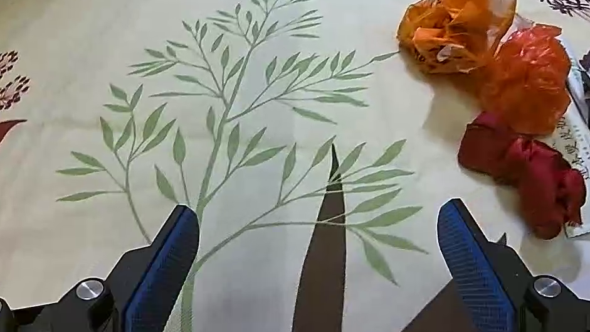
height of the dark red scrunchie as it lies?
about 29 mm
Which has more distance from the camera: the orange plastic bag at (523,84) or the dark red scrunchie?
the orange plastic bag
